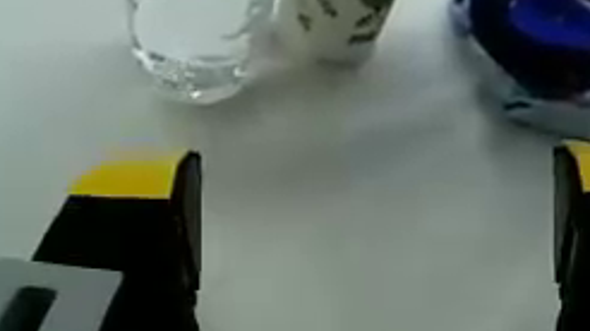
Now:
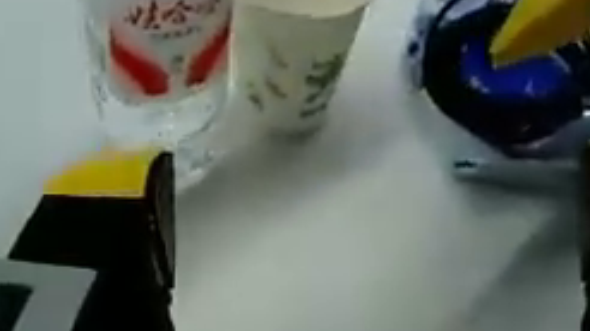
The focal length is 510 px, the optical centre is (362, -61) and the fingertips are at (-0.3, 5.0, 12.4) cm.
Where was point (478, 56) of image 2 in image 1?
[526, 7]
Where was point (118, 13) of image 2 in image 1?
out of view
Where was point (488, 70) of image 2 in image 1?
[535, 20]
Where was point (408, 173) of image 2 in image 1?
[455, 112]
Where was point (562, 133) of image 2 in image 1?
out of view
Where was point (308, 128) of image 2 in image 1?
[353, 58]
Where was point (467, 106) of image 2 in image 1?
[515, 52]
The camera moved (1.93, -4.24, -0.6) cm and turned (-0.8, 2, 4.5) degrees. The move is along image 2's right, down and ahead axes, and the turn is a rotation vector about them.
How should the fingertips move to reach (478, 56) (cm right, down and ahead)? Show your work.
Match in image 1: (526, 7)
Lens distortion: small
Corrected for the turn = (526, 7) rotated by (0.8, -2, -4.5) degrees = (511, -13)
Disparity in y = -13 − 56 = -69 px
Pixels from centre = -13 − (-61) = 48 px
Depth = (focal length × move down − pixels from centre × move ahead) ÷ disparity = (510 × (-4.24) − 48 × (-0.6)) ÷ (-69) = (-2162.4 − (-28.8)) ÷ (-69) = -2133.6 ÷ (-69) = 30.9 cm
Right of the camera ≈ 7.3 cm
Down from the camera ≈ 7.3 cm
From the fingertips = (right, down, depth) − fingertips = (7.3, 7.3, 30.9) − (-0.3, 5.0, 12.4) = (7.6, 2.3, 18.5) cm
Between the fingers? no
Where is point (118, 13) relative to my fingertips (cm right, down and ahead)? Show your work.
Match in image 1: out of view, so can't triangulate
Estimated depth ≈ 15.0 cm
Right of the camera ≈ -7.9 cm
Down from the camera ≈ 2.4 cm
From the fingertips = (right, down, depth) − fingertips = (-7.9, 2.4, 15.0) − (-0.3, 5.0, 12.4) = (-7.6, -2.6, 2.6) cm
Between the fingers? no
